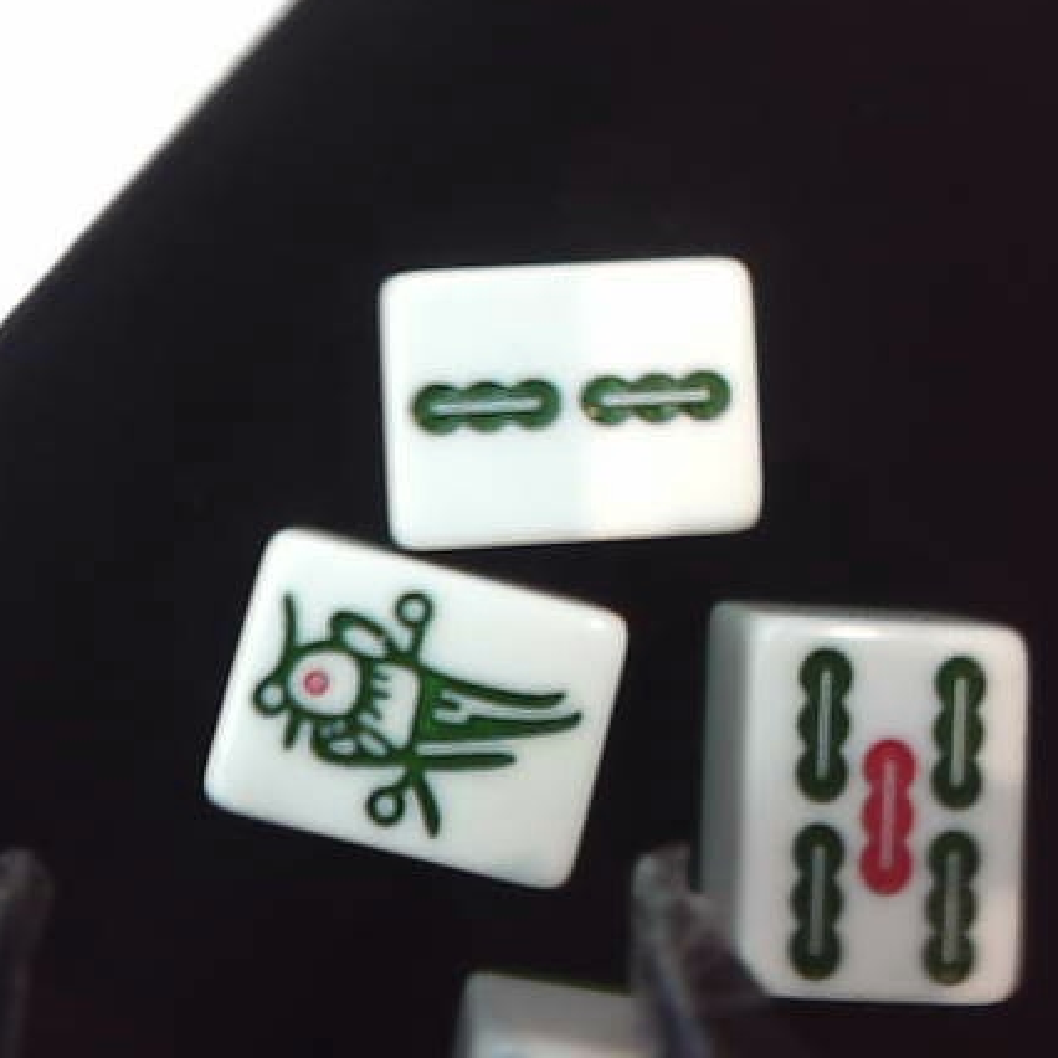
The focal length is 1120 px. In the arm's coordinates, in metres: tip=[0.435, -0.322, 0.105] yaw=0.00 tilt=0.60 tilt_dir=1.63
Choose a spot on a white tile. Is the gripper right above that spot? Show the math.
White tile: pixel (415, 711)
Where the gripper would land: (363, 824)
Gap right in the picture ≈ 0.005 m
Gap up in the picture ≈ 0.013 m
Picture right, in the arm's axes = (cos(yaw), sin(yaw)) = (cos(0.00), sin(0.00)) = (1.000, 0.000)
Picture up, in the arm's axes = (-sin(yaw), cos(yaw)) = (0.000, 1.000)
Move = gap right * picture right + gap up * picture up = 0.005 * (1.000, 0.000) + 0.013 * (0.000, 1.000) = (0.005, 0.013) m
New position = tip + move = (0.435, -0.322) + (0.005, 0.013) = (0.440, -0.309) m
Distance to move = sqrt(0.005^2 + 0.013^2) = 0.014 m
Lined up (within 0.02 m)? 0.014 < 0.02, so yes
